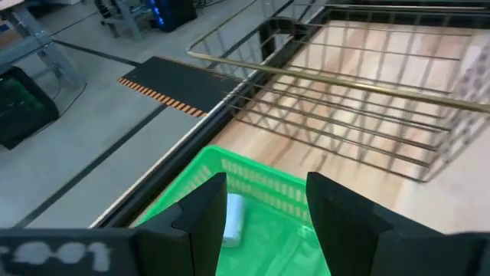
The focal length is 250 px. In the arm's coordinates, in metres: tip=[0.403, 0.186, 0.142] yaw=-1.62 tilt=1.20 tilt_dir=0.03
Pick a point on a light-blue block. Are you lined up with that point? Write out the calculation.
Light-blue block: at (233, 218)
Where the gripper would land if lowered vertically: below the image
Gap right in the image ≈ -0.042 m
Gap up in the image ≈ 0.049 m
Image right, in the arm's axes = (cos(yaw), sin(yaw)) = (cos(-1.62), sin(-1.62)) = (-0.049, -0.999)
Image up, in the arm's axes = (-sin(yaw), cos(yaw)) = (0.999, -0.049)
Move = gap right × image right + gap up × image up = -0.042 × (-0.049, -0.999) + 0.049 × (0.999, -0.049) = (0.051, 0.040) m
Target = tip + move = (0.403, 0.186) + (0.051, 0.040) = (0.454, 0.226) m
Distance to move = √(0.051² + 0.040²) = 0.065 m
Lined up (within 0.02 m)? 0.065 ≥ 0.02, so no
